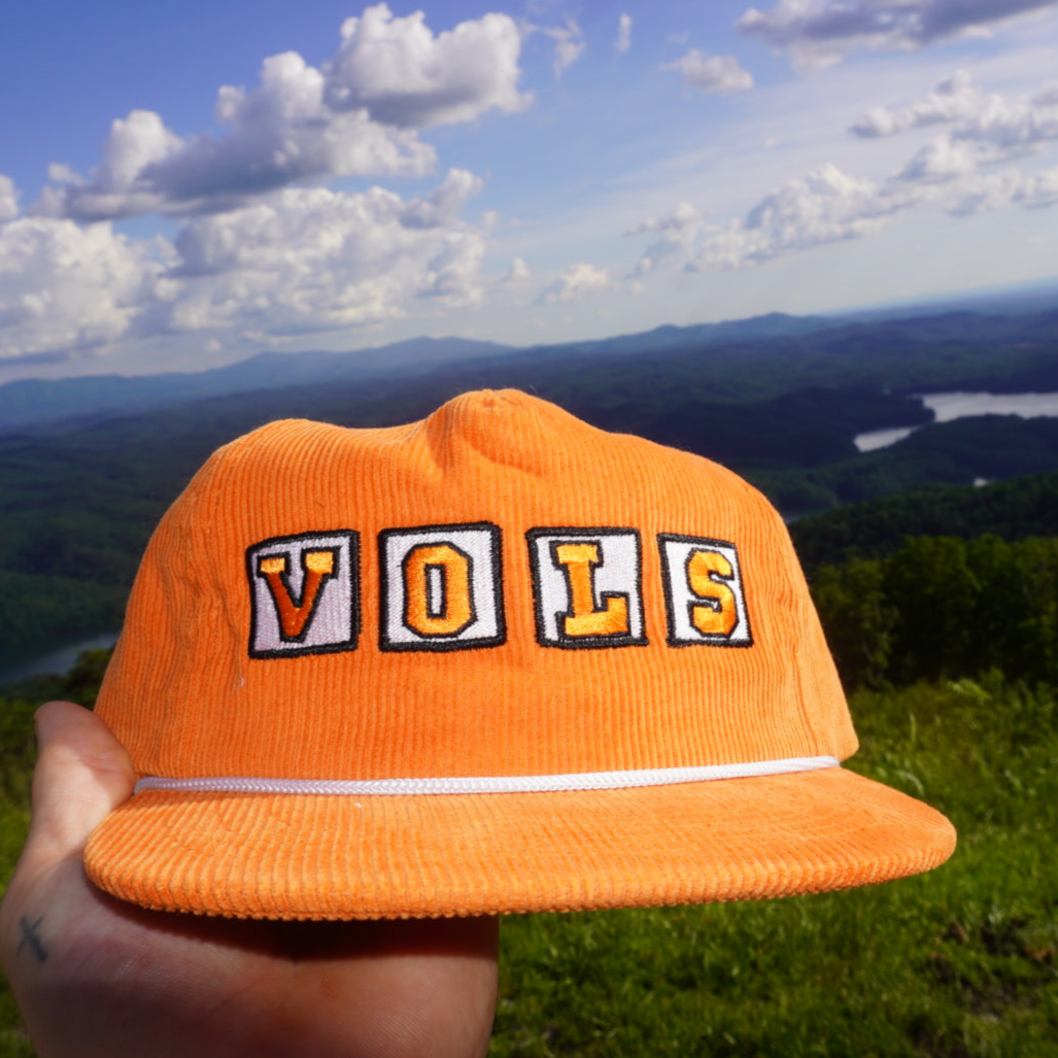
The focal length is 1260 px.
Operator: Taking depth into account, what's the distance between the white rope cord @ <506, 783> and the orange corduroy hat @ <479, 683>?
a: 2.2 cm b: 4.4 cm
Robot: a: 2.2 cm
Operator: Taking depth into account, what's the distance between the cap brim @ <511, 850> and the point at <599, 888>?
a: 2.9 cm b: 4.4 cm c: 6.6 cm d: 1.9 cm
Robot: d: 1.9 cm
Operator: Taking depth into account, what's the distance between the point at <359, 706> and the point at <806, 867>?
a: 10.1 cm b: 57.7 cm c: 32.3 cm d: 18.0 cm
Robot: a: 10.1 cm
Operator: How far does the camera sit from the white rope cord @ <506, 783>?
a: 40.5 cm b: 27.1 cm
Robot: b: 27.1 cm
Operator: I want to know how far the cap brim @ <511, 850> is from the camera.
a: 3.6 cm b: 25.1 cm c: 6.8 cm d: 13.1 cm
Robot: b: 25.1 cm
